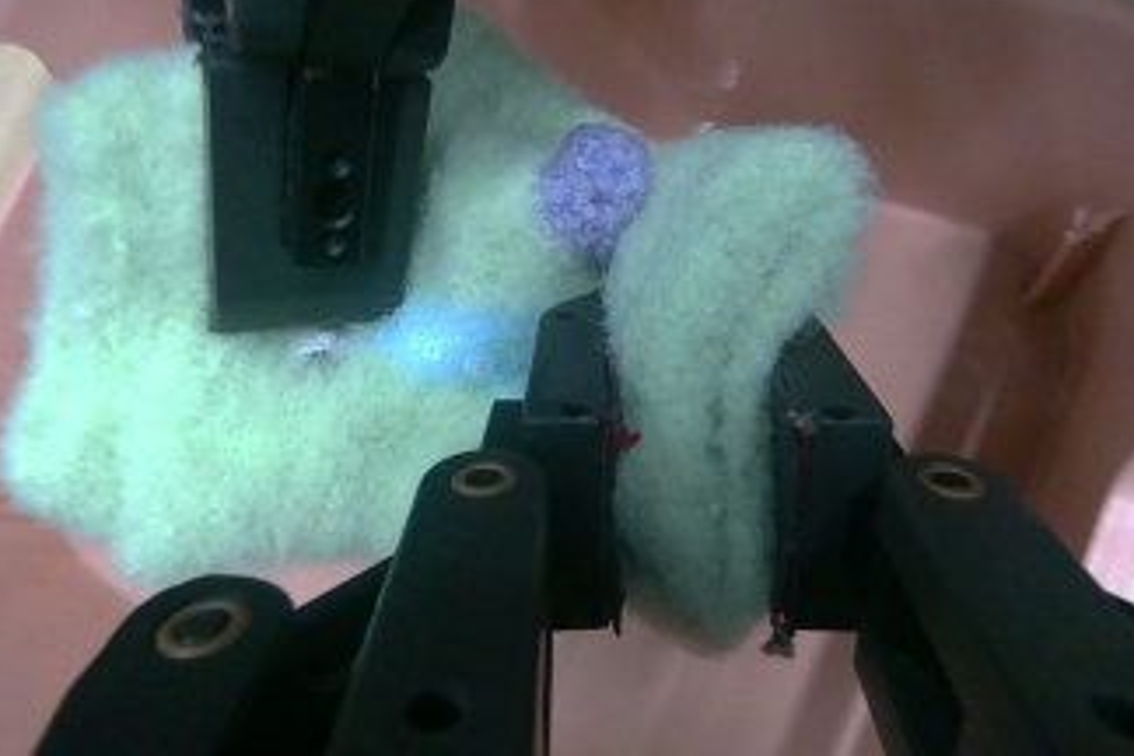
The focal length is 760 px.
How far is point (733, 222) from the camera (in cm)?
8.7
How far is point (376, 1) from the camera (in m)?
0.07
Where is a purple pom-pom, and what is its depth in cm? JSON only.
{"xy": [600, 169], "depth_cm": 10.0}
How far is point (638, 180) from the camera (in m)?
0.10
